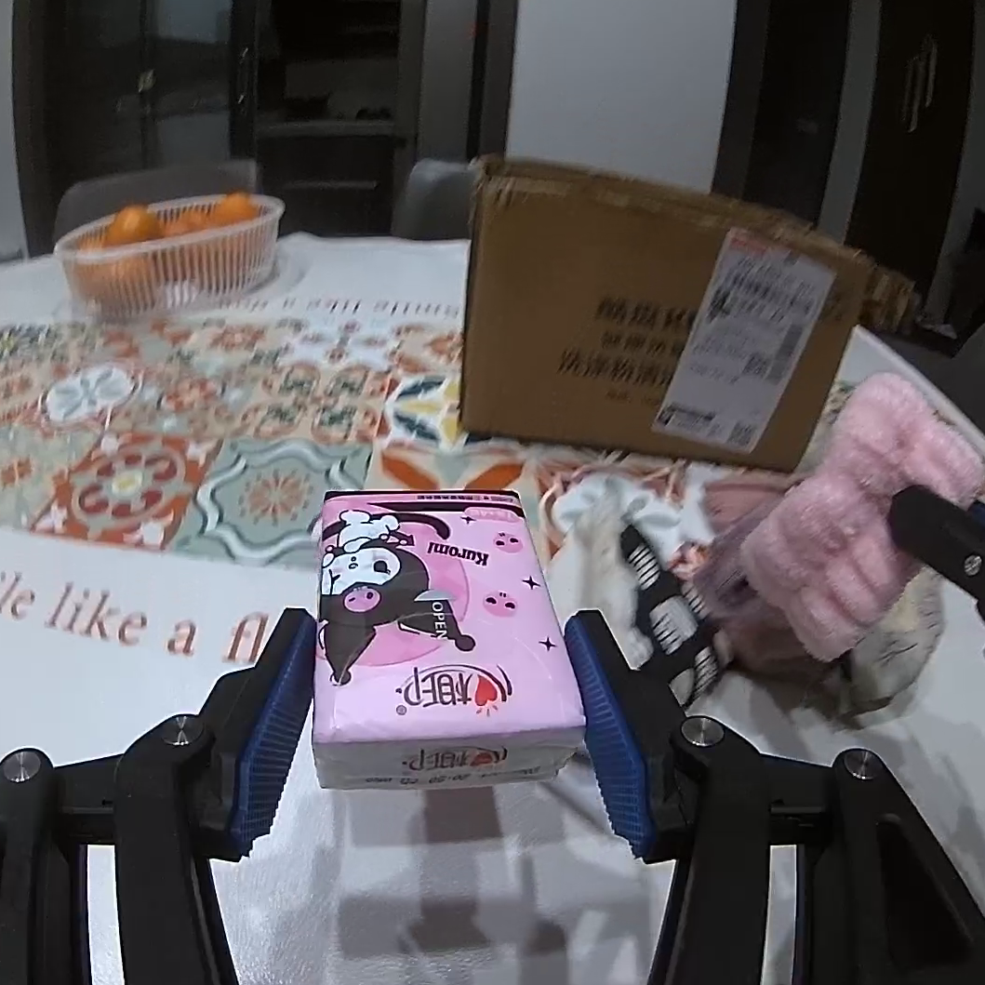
Question: I need to know which is nearer the camera, the pink Kuromi tissue pack or the cardboard box seen at <594, 338>. Reply in plain English.
Answer: The nearer one is the pink Kuromi tissue pack.

Question: width of the pink Kuromi tissue pack? Reply in plain English.
Answer: roughly 4.7 cm

